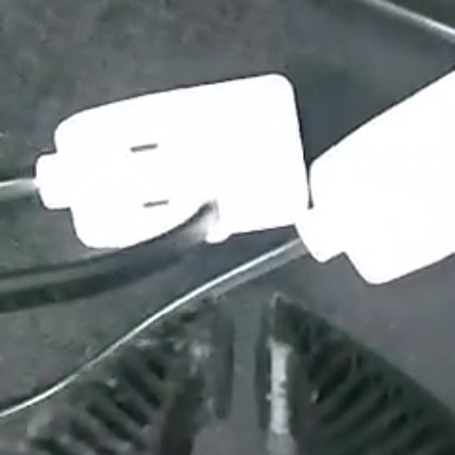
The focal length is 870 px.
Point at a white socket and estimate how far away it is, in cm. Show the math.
Pixel: (179, 162)
Opposite edges: (38, 191), (302, 148)
Span in the image = √((302 − 38)² + (191 − 148)²) = 267 px
True span ≈ 5.6 cm
Distance from the camera = focal length × true span / span in the image = 870 × 5.6 / 267 = 18.2 cm
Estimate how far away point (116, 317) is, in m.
0.211
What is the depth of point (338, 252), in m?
0.204
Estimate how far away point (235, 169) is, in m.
0.177
